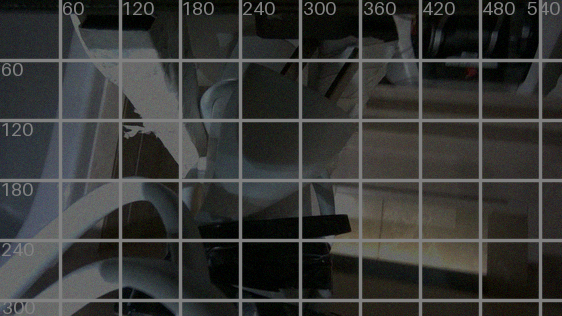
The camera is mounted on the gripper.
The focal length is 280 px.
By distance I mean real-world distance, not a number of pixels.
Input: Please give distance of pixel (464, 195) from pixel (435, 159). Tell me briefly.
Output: I'd say 0.109 metres.
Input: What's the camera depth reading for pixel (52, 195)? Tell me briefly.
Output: Depth: 0.488 metres.
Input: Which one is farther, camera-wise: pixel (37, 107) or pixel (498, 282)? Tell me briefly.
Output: I'd go with pixel (498, 282).
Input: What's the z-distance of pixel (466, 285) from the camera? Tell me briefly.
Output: That's 0.699 metres.
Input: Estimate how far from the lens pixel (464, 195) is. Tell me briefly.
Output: Estimated at 0.686 metres.
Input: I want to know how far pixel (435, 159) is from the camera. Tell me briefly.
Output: Estimated at 0.709 metres.
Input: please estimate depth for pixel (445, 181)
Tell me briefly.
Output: It's about 0.698 metres away.
